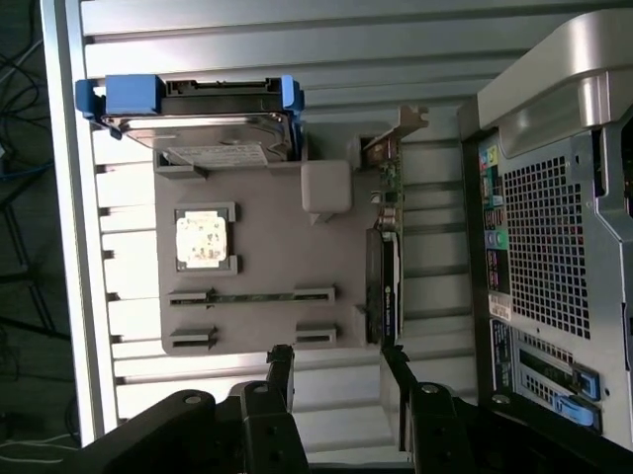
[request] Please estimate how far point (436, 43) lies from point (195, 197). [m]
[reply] It's about 0.268 meters.
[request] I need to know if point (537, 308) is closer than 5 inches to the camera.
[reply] no
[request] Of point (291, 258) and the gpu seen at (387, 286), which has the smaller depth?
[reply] Pretty sure it's the gpu seen at (387, 286).
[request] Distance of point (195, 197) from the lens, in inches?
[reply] 14.0 inches, roughly.
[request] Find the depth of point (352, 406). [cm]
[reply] Its depth is about 36.7 centimeters.
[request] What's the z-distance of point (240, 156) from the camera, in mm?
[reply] 295 millimeters from the camera.
